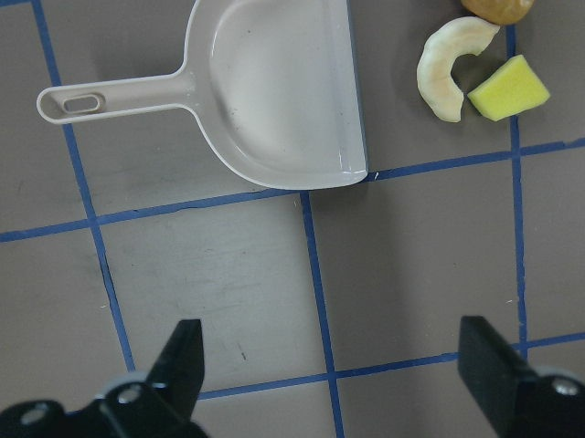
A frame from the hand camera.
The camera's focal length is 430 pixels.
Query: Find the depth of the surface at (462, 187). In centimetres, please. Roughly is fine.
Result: 48 centimetres.
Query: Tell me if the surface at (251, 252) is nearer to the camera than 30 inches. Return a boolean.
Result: True
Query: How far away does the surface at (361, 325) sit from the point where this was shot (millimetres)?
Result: 512 millimetres.
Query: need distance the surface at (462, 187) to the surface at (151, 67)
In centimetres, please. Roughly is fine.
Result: 36 centimetres.
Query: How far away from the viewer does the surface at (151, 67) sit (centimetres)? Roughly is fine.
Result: 45 centimetres.
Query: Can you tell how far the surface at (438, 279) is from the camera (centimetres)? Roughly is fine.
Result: 50 centimetres.
